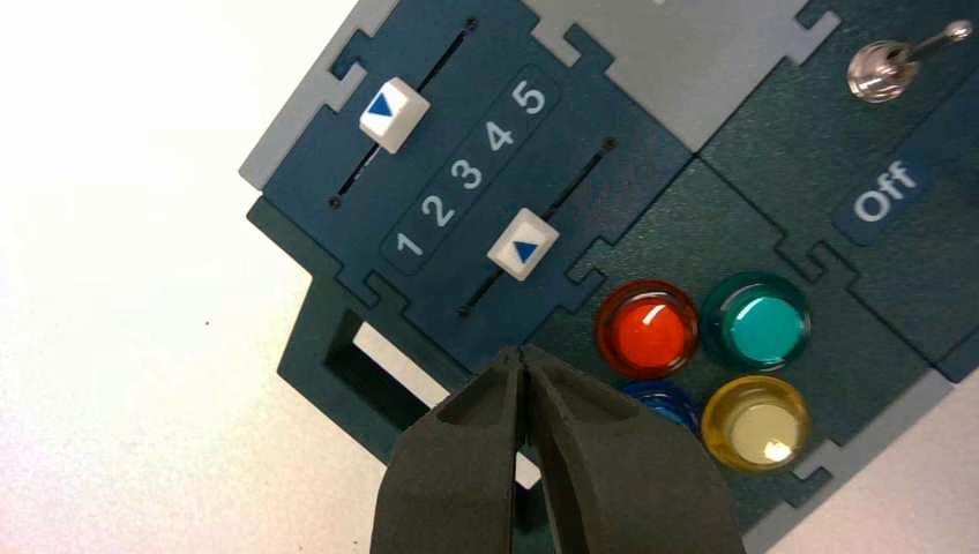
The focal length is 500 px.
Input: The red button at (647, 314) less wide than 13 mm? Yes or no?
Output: no
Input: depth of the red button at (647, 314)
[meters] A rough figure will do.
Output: 0.16 m
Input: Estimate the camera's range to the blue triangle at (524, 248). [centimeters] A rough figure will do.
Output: 15 cm
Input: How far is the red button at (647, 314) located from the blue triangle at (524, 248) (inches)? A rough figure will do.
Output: 2 in
